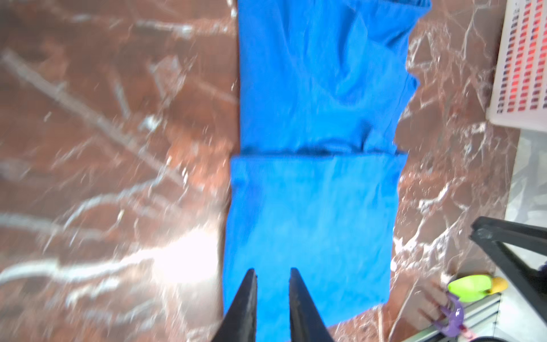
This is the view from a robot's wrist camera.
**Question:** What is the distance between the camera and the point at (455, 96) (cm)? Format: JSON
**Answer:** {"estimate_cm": 32.8}

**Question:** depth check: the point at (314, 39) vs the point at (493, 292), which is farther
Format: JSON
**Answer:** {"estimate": "point at (493, 292)"}

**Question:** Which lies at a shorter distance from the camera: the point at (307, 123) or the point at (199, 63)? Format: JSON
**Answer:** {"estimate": "point at (199, 63)"}

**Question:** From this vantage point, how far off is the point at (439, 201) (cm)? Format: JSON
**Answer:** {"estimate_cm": 34.8}

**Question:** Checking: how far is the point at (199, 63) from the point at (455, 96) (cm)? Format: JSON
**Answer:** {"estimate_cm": 41.1}

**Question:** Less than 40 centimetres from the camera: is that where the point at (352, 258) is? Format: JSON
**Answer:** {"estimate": true}

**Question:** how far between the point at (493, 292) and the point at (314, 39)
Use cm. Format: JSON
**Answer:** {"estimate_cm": 61.9}

